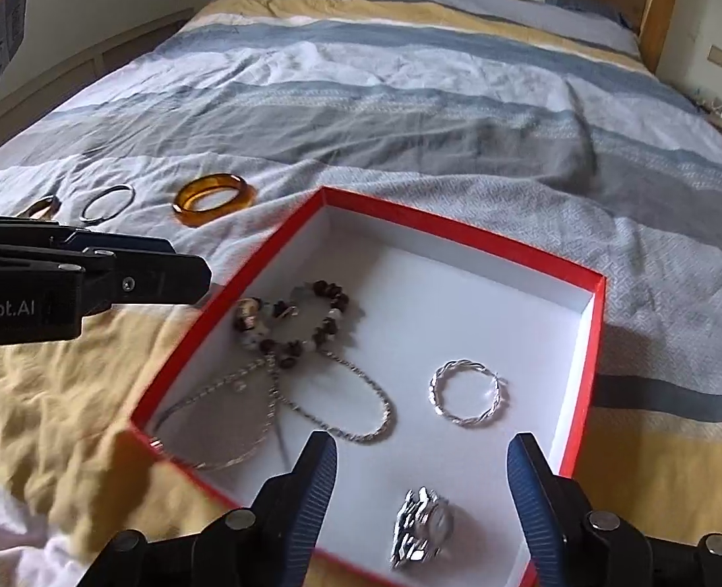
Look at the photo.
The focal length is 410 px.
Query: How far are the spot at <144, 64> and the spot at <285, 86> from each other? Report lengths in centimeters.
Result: Straight line: 74.0 cm.
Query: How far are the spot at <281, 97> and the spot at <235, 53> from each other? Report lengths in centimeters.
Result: Straight line: 47.4 cm.
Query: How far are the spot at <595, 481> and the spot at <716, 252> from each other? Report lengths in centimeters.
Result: Straight line: 28.6 cm.
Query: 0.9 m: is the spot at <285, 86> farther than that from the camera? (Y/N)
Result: N
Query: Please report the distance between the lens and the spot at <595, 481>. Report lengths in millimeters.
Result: 169 mm from the camera.
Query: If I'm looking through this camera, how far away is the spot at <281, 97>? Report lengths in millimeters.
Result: Somewhere near 546 mm.
